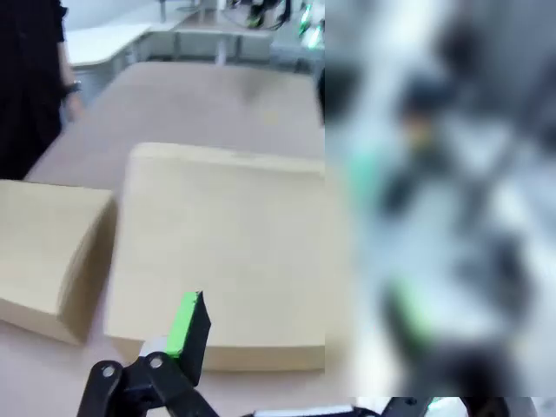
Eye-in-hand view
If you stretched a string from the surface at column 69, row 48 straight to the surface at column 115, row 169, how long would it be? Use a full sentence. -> The distance separating the surface at column 69, row 48 and the surface at column 115, row 169 is roughly 1328 millimeters.
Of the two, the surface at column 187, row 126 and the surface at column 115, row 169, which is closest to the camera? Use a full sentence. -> Of the surface at column 187, row 126 and the surface at column 115, row 169, nearest the camera position is the surface at column 115, row 169.
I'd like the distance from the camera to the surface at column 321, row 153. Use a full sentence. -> The surface at column 321, row 153 sits 654 millimeters from the camera.
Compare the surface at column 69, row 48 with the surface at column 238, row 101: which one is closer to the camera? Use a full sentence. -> The surface at column 69, row 48 and the surface at column 238, row 101 differ in depth, and the closer of them is the surface at column 238, row 101.
